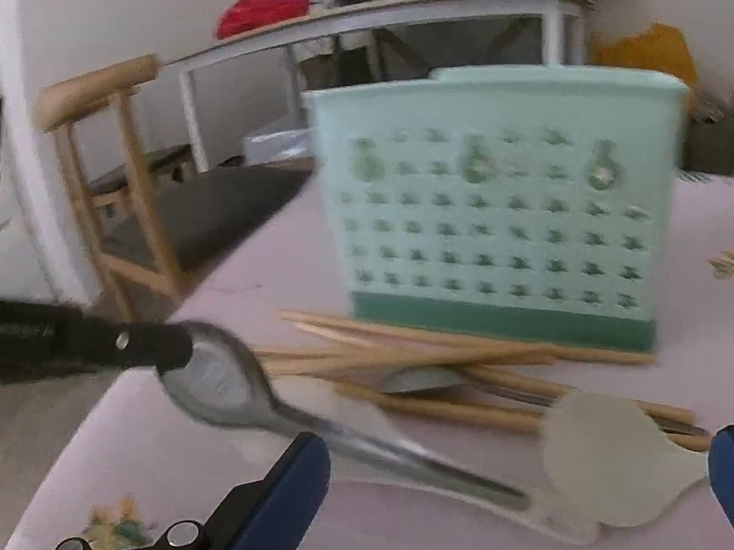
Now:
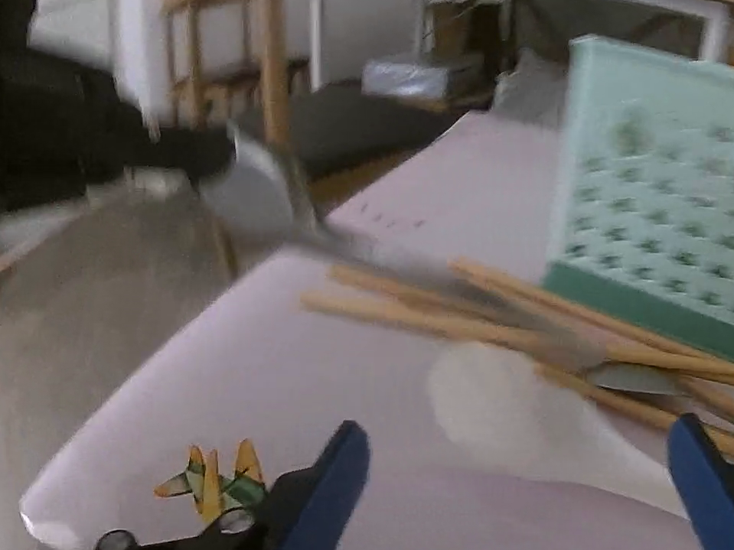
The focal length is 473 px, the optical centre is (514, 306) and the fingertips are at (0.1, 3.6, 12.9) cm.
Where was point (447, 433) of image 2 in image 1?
[244, 456]
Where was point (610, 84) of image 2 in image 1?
[339, 125]
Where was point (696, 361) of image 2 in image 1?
[484, 350]
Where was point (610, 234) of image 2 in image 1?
[384, 254]
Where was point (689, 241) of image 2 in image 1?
[448, 241]
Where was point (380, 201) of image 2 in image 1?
[227, 274]
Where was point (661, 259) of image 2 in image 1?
[433, 264]
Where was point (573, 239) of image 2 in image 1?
[359, 268]
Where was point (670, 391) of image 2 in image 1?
[454, 382]
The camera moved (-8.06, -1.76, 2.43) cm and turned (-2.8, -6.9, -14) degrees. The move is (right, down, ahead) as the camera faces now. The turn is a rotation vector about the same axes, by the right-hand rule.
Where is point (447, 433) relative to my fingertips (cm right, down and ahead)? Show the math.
In image 1: (244, 456)
Lens distortion: too large to triangulate
Estimated depth ≈ 18.9 cm
Right of the camera ≈ -2.8 cm
Down from the camera ≈ 5.3 cm
From the fingertips = (right, down, depth) − fingertips = (-2.8, 5.3, 18.9) − (0.1, 3.6, 12.9) = (-2.9, 1.7, 6.0) cm
If I closed now, would that point be between the fingertips? no
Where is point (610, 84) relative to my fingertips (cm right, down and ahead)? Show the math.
In image 1: (339, 125)
Lens distortion: too large to triangulate
Estimated depth ≈ 19.4 cm
Right of the camera ≈ 4.4 cm
Down from the camera ≈ -10.0 cm
From the fingertips = (right, down, depth) − fingertips = (4.4, -10.0, 19.4) − (0.1, 3.6, 12.9) = (4.3, -13.6, 6.5) cm
If I closed now, would that point be between the fingertips? no
